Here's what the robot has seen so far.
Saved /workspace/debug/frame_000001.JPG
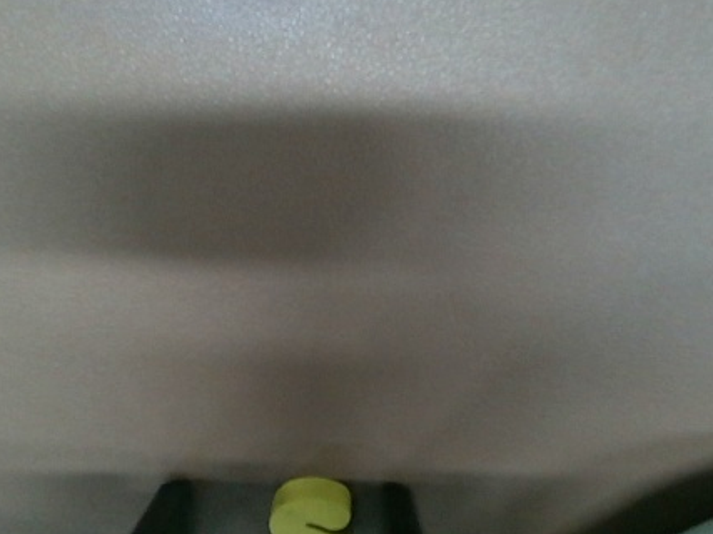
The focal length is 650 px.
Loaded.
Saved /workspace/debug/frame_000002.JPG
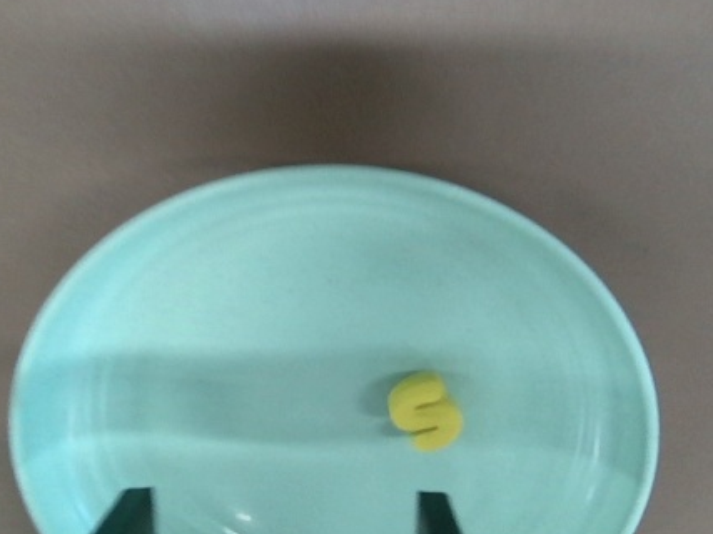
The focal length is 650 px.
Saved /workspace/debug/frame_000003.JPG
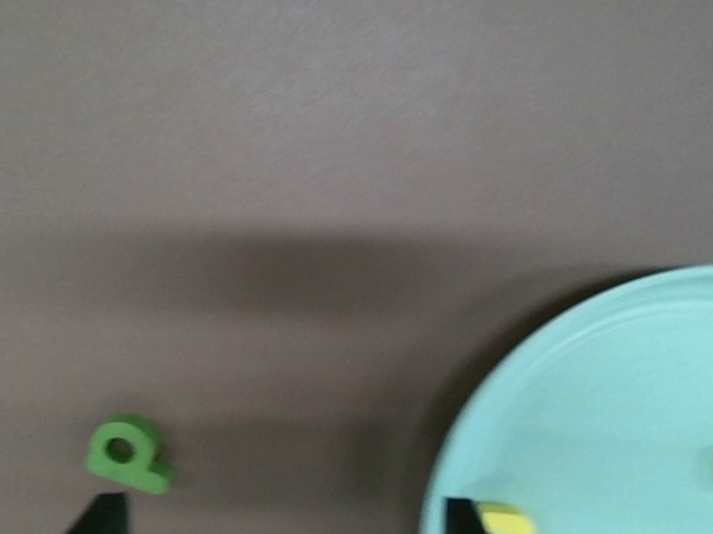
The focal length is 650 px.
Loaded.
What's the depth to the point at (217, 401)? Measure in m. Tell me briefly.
It's 0.245 metres away.
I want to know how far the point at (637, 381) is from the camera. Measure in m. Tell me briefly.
Somewhere near 0.241 metres.
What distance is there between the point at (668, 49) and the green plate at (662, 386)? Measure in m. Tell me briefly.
My estimate is 0.121 metres.
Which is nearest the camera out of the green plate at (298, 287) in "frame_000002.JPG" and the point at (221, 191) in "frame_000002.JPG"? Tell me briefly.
the point at (221, 191) in "frame_000002.JPG"
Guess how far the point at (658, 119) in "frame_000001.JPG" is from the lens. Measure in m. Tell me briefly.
I'd say 0.135 metres.
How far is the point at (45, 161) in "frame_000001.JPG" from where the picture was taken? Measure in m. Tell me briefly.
Approximately 0.132 metres.
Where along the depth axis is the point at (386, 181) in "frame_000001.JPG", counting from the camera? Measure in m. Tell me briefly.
0.136 metres.
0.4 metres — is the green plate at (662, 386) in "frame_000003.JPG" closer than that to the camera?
yes
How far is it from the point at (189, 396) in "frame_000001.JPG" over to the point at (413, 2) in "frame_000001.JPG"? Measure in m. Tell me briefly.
Around 0.097 metres, point to point.
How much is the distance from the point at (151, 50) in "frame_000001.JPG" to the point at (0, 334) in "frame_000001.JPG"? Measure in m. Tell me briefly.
About 0.071 metres.
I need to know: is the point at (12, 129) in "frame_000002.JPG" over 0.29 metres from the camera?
no
